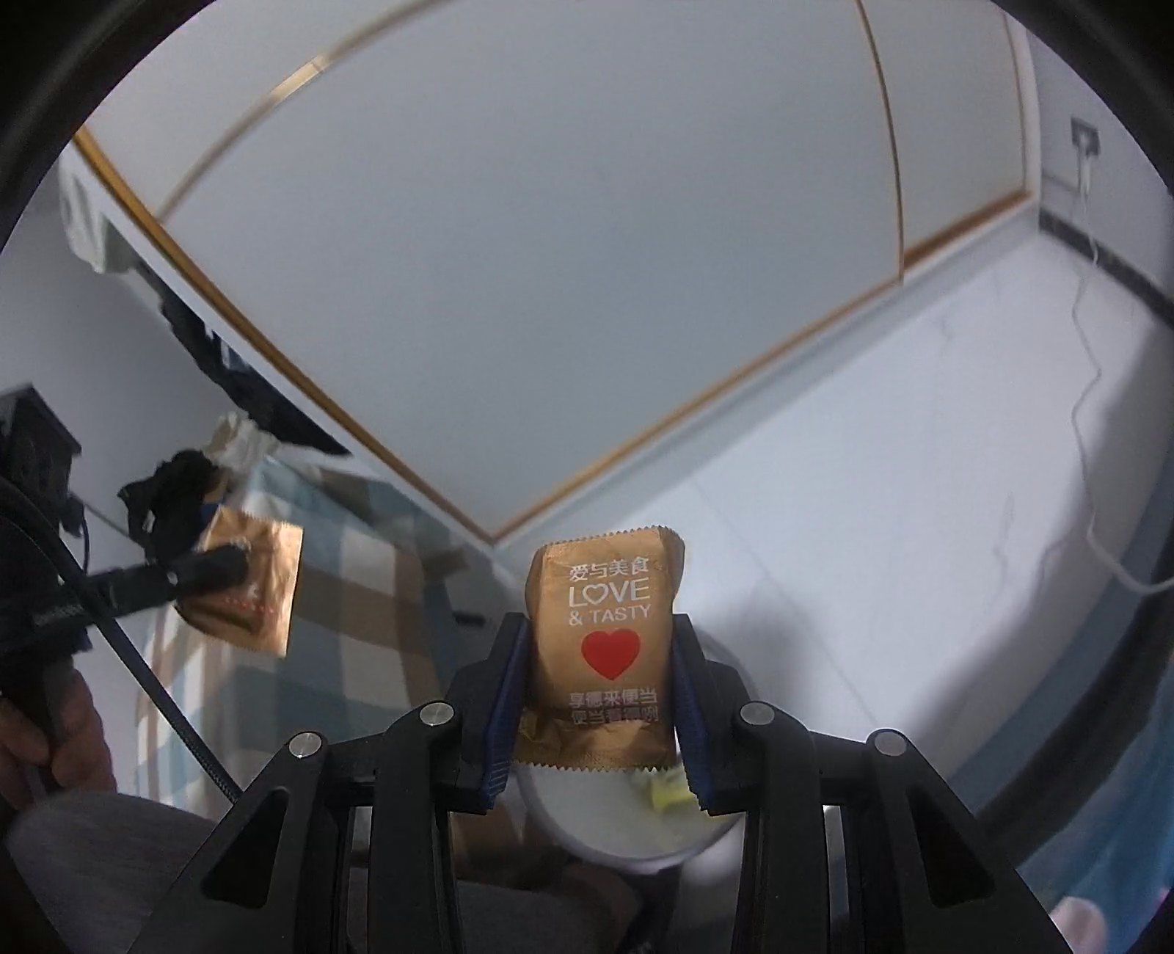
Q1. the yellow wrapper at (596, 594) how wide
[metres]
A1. 0.036m

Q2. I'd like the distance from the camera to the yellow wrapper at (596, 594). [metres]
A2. 0.120m

